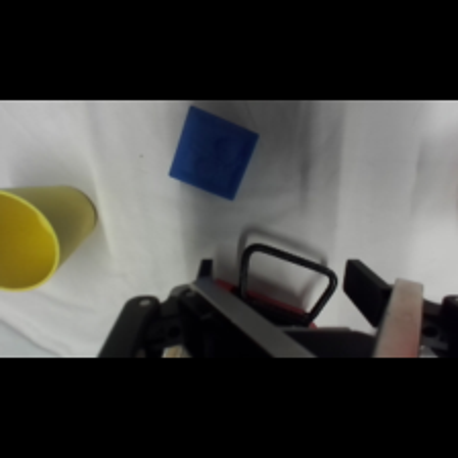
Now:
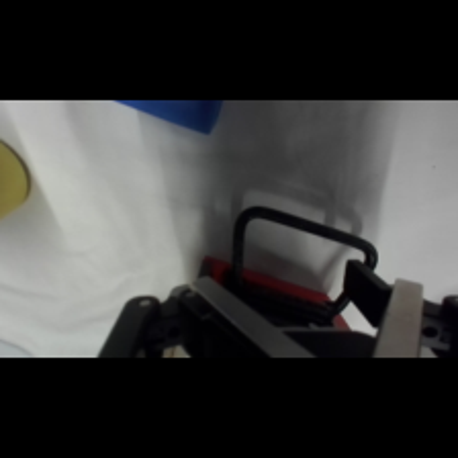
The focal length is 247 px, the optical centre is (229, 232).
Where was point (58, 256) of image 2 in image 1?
[104, 277]
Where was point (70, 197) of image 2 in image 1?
[123, 233]
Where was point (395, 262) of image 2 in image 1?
hidden
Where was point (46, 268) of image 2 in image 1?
[92, 286]
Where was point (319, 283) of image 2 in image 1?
[299, 301]
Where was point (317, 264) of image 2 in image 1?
[297, 288]
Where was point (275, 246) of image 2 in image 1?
[267, 273]
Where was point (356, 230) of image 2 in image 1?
[324, 262]
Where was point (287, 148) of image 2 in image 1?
[277, 207]
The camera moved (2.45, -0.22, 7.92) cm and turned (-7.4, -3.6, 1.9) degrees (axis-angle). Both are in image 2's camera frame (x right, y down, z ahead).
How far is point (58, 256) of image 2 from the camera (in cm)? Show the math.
Same point in image 1: (104, 277)
Lens distortion: small
Corrected for the turn = (104, 277) rotated by (7.4, 3.6, -1.9) degrees = (126, 247)
Shift in x = 126 - 58 = 68 px
Pixels from centre = 126 - 229 = -103 px
Depth = (focal length * move right - pixels from centre * move ahead) / shift = (247 * 2.45 - (-103) * 7.92) / 68 = (605.15 - (-815.76)) / 68 = 1420.91 / 68 = 20.9 cm
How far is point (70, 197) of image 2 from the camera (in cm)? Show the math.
Same point in image 1: (123, 233)
Lens distortion: small
Corrected for the turn = (123, 233) rotated by (7.4, 3.6, -1.9) degrees = (140, 205)
Shift in x = 140 - 70 = 70 px
Pixels from centre = 140 - 229 = -89 px
Depth = (focal length * move right - pixels from centre * move ahead) / shift = (247 * 2.45 - (-89) * 7.92) / 70 = (605.15 - (-704.88)) / 70 = 1310.03 / 70 = 18.7 cm
